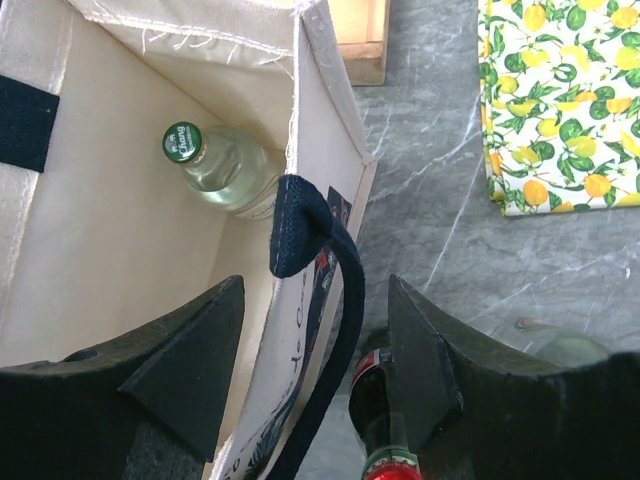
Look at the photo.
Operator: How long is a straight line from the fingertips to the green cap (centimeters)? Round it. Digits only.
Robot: 15
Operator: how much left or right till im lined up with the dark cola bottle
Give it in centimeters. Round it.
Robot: 3 right
